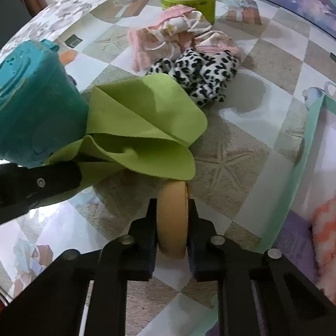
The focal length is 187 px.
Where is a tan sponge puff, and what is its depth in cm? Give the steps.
Pixel: (172, 223)
Endpoints: (156, 219), (188, 219)
Span in pixels = 188 - 156 = 32 px
Physical span ~ 1.5 cm
Depth = focal length * physical span / span in pixels = 187 * 1.5 / 32 = 8.8 cm
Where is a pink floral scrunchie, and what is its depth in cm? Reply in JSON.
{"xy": [181, 31], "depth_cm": 13.7}
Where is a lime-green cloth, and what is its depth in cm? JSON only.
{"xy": [148, 122], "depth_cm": 11.6}
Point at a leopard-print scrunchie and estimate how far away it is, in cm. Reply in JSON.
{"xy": [196, 70], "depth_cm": 12.8}
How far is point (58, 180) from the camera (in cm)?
9.1
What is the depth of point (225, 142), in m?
0.14
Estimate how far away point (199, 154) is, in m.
0.14
